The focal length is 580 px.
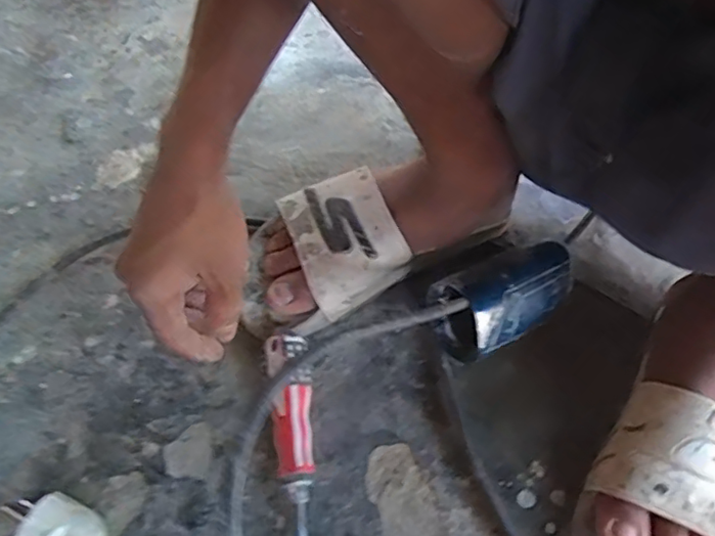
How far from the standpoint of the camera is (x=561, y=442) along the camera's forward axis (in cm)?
42.1

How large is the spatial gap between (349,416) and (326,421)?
0.016m

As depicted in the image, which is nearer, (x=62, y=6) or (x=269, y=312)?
(x=269, y=312)

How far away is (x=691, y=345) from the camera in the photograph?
37.8 cm

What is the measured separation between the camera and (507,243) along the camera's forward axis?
53.0 centimetres

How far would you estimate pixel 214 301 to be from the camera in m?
0.385

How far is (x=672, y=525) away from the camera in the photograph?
35.8cm

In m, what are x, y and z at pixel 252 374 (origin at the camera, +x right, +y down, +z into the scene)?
(-0.077, 0.079, 0.441)

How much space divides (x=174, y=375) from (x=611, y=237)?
0.391 m

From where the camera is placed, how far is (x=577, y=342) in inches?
18.34

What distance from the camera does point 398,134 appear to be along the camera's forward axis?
581 millimetres

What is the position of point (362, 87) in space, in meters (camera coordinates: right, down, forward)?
(0.006, -0.195, 0.617)

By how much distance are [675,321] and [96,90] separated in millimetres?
578

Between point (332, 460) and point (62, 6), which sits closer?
point (332, 460)

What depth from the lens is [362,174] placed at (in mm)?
468

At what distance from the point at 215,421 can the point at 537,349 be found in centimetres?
24.9

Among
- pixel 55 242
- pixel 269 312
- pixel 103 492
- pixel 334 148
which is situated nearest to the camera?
pixel 103 492

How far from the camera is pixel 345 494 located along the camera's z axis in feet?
1.296

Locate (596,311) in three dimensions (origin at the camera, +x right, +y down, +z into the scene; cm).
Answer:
(20.0, 3.6, 47.9)

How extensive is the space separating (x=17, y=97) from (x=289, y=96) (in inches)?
10.73

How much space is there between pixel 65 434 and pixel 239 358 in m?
0.124

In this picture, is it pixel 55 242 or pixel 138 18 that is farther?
pixel 138 18

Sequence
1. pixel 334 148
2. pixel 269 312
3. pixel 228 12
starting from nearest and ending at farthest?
pixel 228 12, pixel 269 312, pixel 334 148
